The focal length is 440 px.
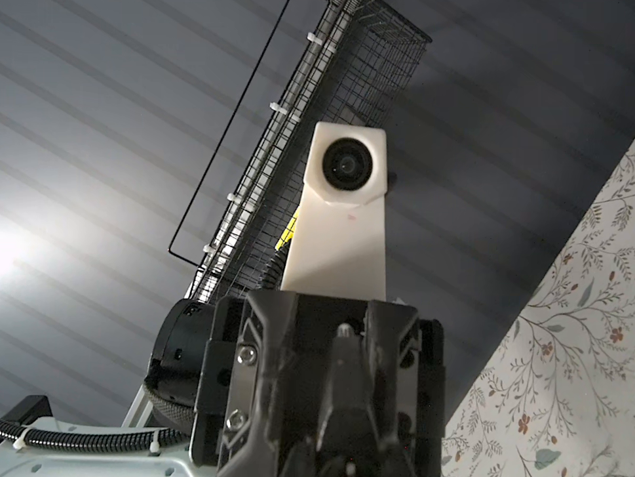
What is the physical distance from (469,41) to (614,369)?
37.7cm

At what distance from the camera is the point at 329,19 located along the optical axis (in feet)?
1.70

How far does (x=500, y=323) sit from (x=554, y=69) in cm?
32.1

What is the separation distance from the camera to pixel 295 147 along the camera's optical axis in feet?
1.87

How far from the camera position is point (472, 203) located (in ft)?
1.87

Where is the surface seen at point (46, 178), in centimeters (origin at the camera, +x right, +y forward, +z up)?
(-36.8, 63.3, 7.9)

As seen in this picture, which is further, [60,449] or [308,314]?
[60,449]

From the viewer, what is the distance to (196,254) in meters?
0.63

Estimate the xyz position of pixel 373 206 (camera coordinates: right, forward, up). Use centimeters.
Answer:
(2.5, 19.4, 1.4)

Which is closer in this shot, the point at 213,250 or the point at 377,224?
the point at 377,224

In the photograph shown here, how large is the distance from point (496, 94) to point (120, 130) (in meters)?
0.49

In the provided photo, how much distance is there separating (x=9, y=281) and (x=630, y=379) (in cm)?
77.4

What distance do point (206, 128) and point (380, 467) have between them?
557 millimetres

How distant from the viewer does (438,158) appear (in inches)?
22.16

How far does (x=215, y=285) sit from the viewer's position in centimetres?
62.4

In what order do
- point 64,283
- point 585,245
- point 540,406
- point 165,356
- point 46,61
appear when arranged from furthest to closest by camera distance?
point 64,283
point 46,61
point 585,245
point 540,406
point 165,356

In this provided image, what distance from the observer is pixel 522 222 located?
56.8 cm

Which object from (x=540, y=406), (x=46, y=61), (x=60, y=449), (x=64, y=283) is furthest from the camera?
(x=64, y=283)

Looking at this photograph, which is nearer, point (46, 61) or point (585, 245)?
point (585, 245)

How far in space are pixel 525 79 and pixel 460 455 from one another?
0.43m

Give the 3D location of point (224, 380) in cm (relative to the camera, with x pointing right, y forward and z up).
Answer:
(-3.8, 19.0, -5.5)

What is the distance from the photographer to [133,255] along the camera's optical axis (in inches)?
25.44

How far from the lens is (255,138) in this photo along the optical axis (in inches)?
23.00
